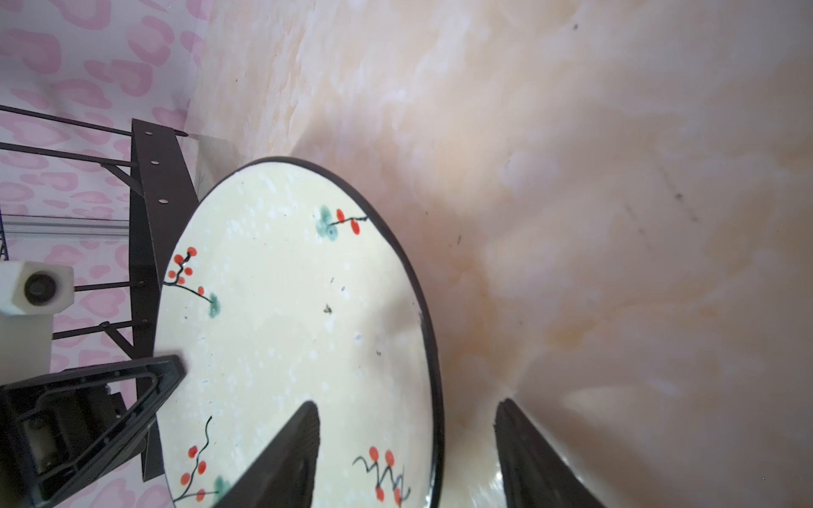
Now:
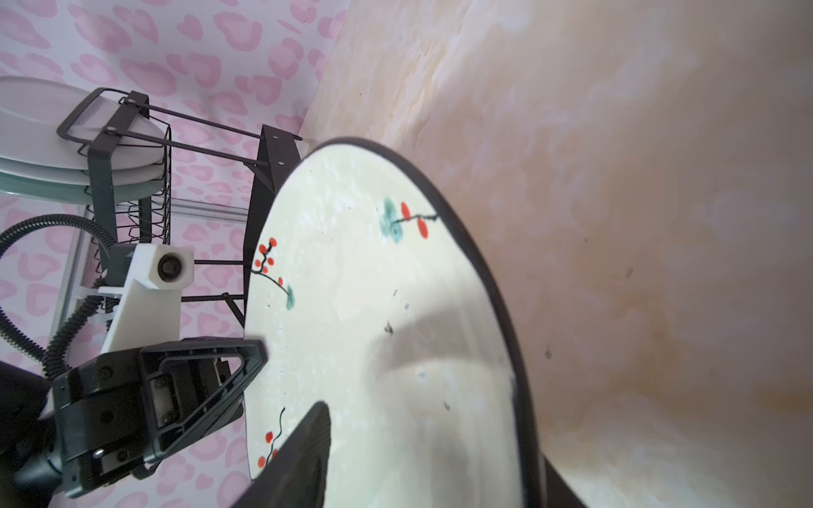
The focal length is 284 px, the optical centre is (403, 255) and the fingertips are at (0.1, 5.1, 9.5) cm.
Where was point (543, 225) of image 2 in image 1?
[394, 203]
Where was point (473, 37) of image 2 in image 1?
[326, 13]
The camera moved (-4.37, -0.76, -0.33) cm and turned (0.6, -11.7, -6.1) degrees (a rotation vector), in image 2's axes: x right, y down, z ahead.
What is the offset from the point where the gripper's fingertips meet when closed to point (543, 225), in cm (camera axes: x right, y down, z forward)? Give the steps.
Same point in image 1: (394, 203)
Lens distortion: small
Corrected for the turn = (394, 203) rotated by (-0.6, 11.7, 6.1) degrees = (458, 208)
Shift in x = 458 − 543 = -85 px
Pixels from centre = 458 − 403 = 55 px
Depth = (focal length × move right − pixels from centre × move ahead) / shift = (284 × (-4.37) − 55 × (-0.33)) / (-85) = (-1241.08 − (-18.15)) / (-85) = -1222.93 / (-85) = 14.4 cm
Right of the camera = (x − centre x) × depth / focal length = (543 − 403) × 14.4 / 284 = 7.1 cm
Down from the camera = (y − centre y) × depth / focal length = (225 − 255) × 14.4 / 284 = -1.5 cm
From the fingertips = (right, down, depth) − fingertips = (7.1, -1.5, 14.4) − (0.1, 5.1, 9.5) = (7.0, -6.6, 4.9) cm
Between the fingers? no
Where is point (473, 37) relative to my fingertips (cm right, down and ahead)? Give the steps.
Same point in image 1: (326, 13)
Lens distortion: small
Corrected for the turn = (326, 13) rotated by (-0.6, 11.7, 6.1) degrees = (411, 20)
Shift in x = 411 − 473 = -62 px
Pixels from centre = 411 − 403 = 8 px
Depth = (focal length × move right − pixels from centre × move ahead) / shift = (284 × (-4.37) − 8 × (-0.33)) / (-62) = (-1241.08 − (-2.64)) / (-62) = -1238.44 / (-62) = 20.0 cm
Right of the camera ≈ 5.0 cm
Down from the camera ≈ -14.3 cm
From the fingertips = (right, down, depth) − fingertips = (5.0, -14.3, 20.0) − (0.1, 5.1, 9.5) = (4.9, -19.4, 10.5) cm
Between the fingers? no
